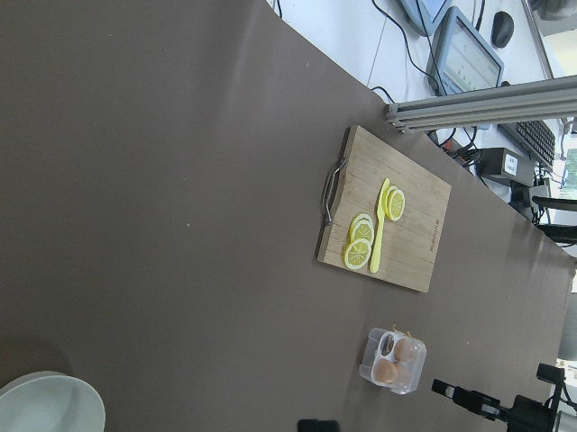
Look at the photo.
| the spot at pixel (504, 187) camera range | 131 cm |
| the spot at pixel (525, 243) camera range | 123 cm |
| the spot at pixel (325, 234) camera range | 69 cm |
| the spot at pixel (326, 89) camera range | 67 cm |
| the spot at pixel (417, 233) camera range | 84 cm |
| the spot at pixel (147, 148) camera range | 50 cm |
